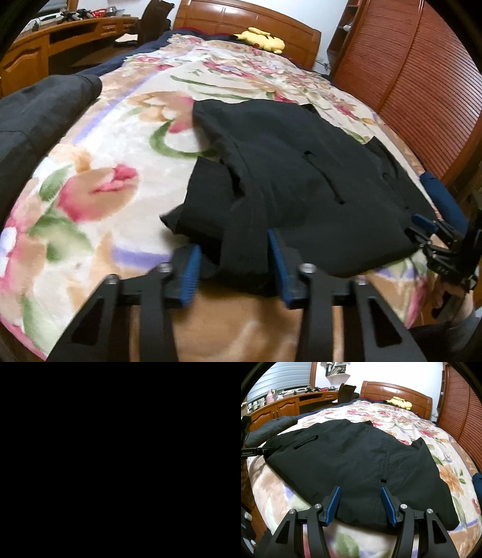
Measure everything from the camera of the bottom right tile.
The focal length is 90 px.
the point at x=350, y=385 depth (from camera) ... 1.07 metres
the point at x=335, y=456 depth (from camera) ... 0.18 metres
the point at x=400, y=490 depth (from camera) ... 0.13 metres
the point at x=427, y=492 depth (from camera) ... 0.12 metres
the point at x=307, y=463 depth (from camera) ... 0.15 metres
